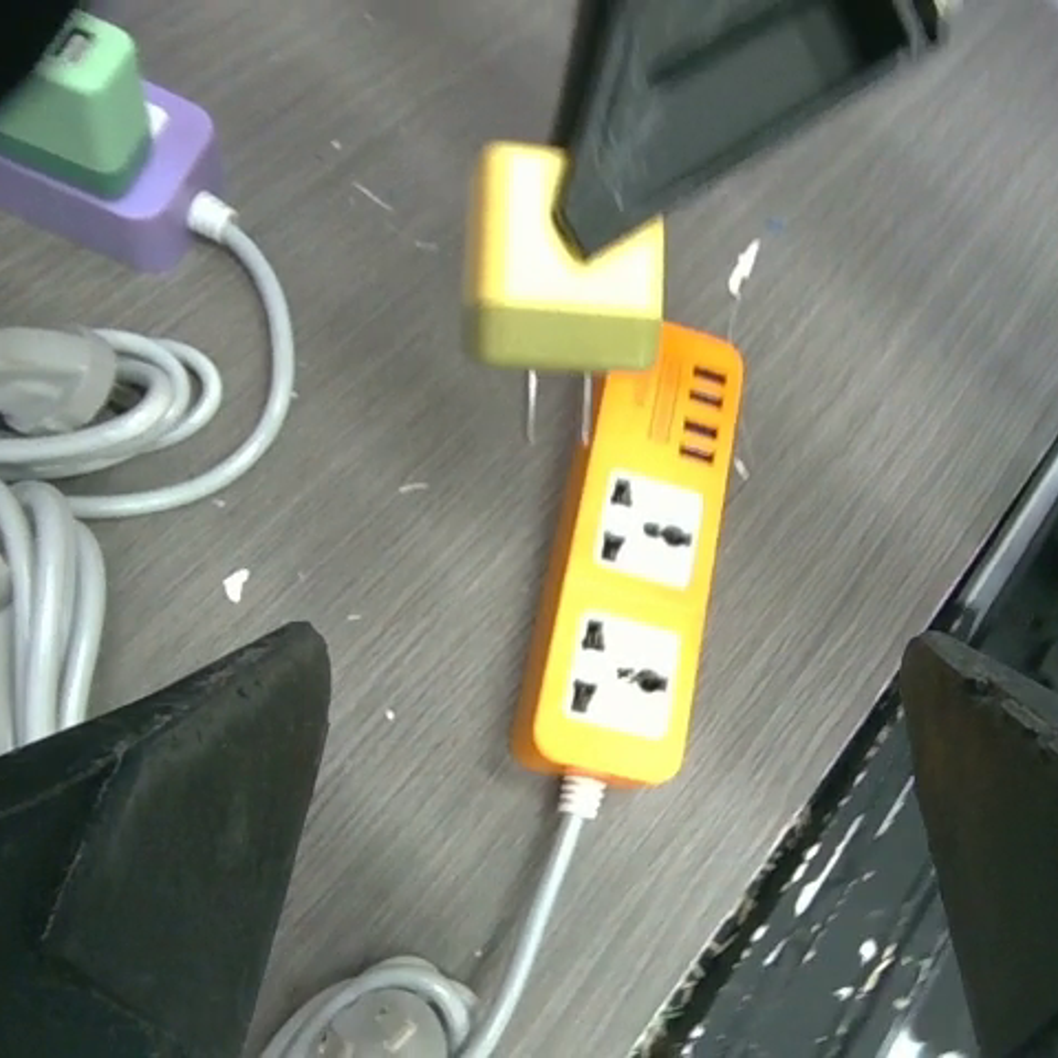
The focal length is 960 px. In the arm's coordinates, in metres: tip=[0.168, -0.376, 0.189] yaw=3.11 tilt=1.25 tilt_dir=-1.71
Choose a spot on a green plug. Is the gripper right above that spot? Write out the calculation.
Green plug: at (67, 126)
Going straight down, the gripper lands at: (451, 774)
Gap right in the picture ≈ -0.127 m
Gap up in the picture ≈ 0.162 m
Picture right, in the arm's axes = (cos(yaw), sin(yaw)) = (cos(3.11), sin(3.11)) = (-1.000, 0.032)
Picture up, in the arm's axes = (-sin(yaw), cos(yaw)) = (-0.032, -1.000)
Move = gap right × picture right + gap up × picture up = -0.127 × (-1.000, 0.032) + 0.162 × (-0.032, -1.000) = (0.122, -0.166) m
Target = tip + move = (0.168, -0.376) + (0.122, -0.166) = (0.290, -0.542) m
Length of the move = √(0.122² + (-0.166)²) = 0.206 m
Lined up (within 0.02 m)? 0.206 ≥ 0.02, so no
